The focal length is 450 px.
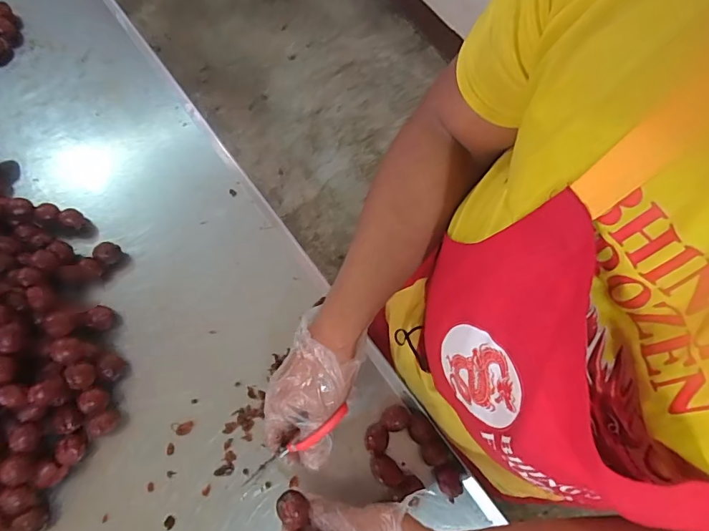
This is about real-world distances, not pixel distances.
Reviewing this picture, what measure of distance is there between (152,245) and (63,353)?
19.5 centimetres

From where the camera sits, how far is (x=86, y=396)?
585 mm

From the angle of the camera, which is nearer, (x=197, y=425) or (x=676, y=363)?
(x=676, y=363)

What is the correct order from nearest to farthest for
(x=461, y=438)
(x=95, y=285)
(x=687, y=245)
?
1. (x=687, y=245)
2. (x=461, y=438)
3. (x=95, y=285)

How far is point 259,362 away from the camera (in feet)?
2.080

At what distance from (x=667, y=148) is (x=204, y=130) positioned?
2.290ft

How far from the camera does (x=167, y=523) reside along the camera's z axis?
578mm

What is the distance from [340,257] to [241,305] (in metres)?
0.908

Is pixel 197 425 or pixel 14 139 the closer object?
pixel 197 425

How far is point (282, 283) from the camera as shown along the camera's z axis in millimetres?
669

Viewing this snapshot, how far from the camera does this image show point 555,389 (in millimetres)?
278

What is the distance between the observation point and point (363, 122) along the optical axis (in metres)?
1.724

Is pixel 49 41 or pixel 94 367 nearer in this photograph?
pixel 94 367

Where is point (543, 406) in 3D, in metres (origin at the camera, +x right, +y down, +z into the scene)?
(0.125, 0.093, 0.294)

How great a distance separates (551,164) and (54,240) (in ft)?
2.273

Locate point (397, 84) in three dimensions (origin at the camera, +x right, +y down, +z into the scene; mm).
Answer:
(169, -722, 1771)

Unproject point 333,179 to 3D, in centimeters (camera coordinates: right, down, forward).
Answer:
(-7.9, -32.1, 166.9)

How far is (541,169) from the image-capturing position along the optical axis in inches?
10.71

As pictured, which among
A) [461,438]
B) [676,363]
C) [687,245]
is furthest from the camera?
[461,438]

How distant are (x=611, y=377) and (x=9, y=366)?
2.133ft

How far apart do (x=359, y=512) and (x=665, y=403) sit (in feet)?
1.082

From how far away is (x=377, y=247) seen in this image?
17.87 inches

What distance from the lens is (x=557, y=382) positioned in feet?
0.907
